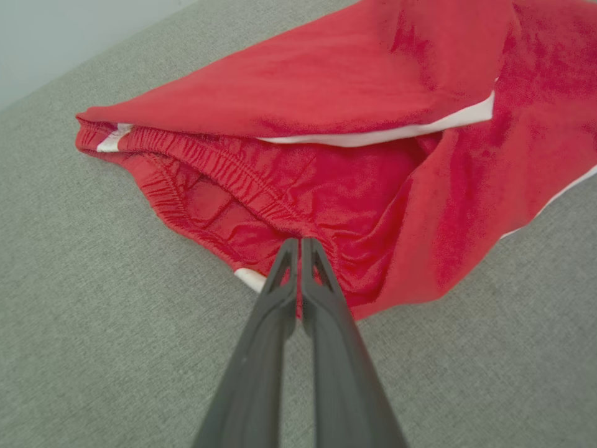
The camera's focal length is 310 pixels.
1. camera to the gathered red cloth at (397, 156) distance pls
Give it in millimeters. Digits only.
166
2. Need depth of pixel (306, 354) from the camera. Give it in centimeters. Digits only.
14.7
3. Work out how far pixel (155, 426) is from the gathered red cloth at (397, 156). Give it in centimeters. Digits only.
18.0
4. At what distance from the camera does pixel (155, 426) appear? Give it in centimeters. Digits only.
14.0
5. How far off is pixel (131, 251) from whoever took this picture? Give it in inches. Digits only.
6.6
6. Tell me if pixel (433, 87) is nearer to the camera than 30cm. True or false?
true
